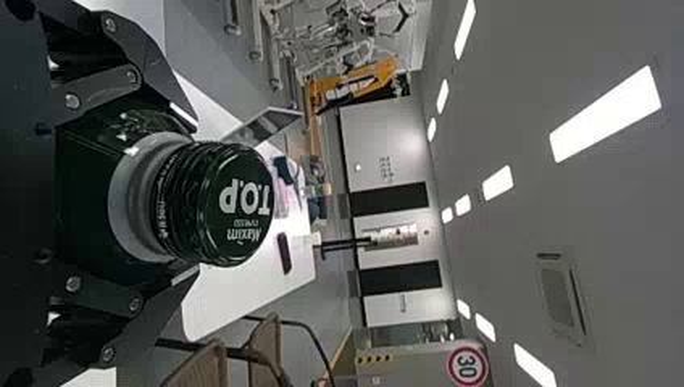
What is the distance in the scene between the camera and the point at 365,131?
316.59 inches

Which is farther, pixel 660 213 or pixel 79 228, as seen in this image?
pixel 660 213

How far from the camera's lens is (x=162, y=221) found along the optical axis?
0.389 feet

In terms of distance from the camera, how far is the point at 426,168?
8046 mm

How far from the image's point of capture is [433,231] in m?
7.997

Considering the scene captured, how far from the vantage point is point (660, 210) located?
81.13 inches

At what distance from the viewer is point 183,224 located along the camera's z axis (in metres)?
0.116

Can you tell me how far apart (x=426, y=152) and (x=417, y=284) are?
9.980 feet

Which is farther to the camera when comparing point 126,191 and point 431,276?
point 431,276

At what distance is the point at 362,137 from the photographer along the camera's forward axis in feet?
26.322

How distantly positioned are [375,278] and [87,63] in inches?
318.18

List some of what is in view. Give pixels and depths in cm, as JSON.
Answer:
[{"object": "dark bottle", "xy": [141, 199], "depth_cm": 11.8}]

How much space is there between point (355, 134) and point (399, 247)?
275.6 cm

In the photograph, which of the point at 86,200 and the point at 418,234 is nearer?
the point at 86,200

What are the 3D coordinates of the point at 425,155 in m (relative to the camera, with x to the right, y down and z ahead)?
(1.804, -0.842, 8.084)

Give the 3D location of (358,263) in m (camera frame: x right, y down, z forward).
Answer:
(0.274, 1.621, 7.935)

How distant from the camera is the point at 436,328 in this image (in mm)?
7903

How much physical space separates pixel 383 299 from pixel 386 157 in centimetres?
321.4
